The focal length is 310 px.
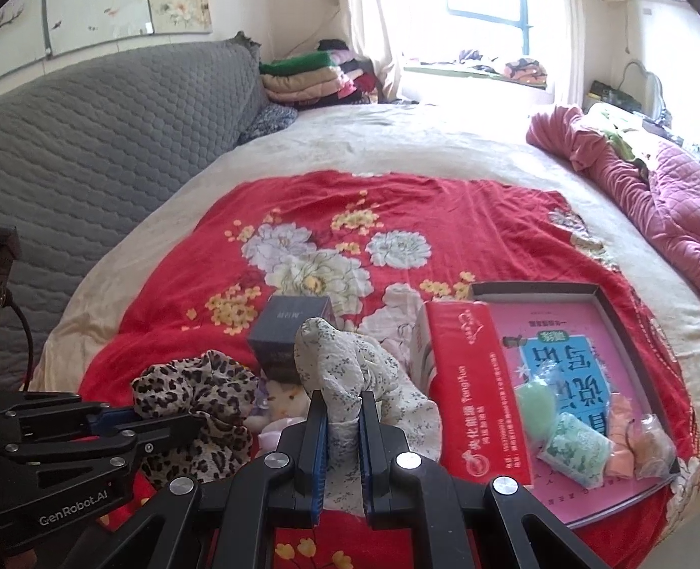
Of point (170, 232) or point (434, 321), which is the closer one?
point (434, 321)

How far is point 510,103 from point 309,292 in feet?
9.715

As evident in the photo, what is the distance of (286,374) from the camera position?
33.1cm

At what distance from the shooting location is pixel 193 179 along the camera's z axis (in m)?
0.921

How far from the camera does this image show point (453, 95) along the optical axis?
92.07 inches

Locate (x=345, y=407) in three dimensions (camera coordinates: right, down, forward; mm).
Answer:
(-2, 44, 105)

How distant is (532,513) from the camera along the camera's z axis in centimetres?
4.6

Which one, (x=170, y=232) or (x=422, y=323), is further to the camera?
(x=170, y=232)

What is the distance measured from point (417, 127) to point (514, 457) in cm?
126.4

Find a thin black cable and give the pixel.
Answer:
[29, 338]

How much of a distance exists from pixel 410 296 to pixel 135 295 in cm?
48.0

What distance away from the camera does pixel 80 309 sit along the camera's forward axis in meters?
0.457

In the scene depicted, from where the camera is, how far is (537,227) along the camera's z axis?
0.515m

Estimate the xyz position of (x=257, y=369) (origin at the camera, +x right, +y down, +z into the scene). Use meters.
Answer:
(-0.111, 0.100, 0.352)

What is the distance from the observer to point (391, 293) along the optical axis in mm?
410

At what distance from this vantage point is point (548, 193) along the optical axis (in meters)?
0.623

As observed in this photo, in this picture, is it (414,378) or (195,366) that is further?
(414,378)

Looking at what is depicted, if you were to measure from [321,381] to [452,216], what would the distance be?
533 millimetres
